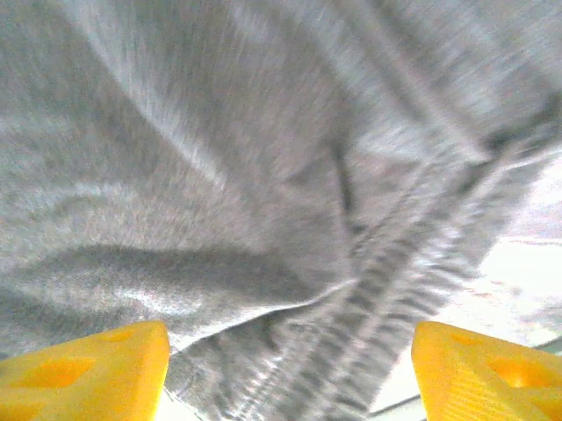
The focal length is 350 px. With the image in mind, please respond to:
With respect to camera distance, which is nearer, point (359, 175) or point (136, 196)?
point (136, 196)

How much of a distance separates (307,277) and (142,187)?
0.089 meters

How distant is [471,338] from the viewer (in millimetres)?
78

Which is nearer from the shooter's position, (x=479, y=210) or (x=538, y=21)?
(x=538, y=21)

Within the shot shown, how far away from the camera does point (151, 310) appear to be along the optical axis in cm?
15.9

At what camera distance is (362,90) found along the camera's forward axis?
0.142 m

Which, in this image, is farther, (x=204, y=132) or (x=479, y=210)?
(x=479, y=210)

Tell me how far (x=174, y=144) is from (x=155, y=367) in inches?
3.14

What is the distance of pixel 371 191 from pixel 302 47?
0.072m

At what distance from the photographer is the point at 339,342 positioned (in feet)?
0.658

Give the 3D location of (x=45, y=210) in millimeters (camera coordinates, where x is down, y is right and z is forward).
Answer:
(0, -91, 129)

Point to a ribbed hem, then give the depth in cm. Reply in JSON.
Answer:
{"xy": [413, 254], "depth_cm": 18.7}

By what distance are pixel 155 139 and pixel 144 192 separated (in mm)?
22

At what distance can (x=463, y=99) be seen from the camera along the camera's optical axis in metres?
0.156

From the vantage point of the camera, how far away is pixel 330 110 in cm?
14.2

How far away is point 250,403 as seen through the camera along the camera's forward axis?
19.9cm

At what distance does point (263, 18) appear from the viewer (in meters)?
0.122

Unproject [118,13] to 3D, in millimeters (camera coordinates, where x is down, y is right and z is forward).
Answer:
(-64, -54, 110)
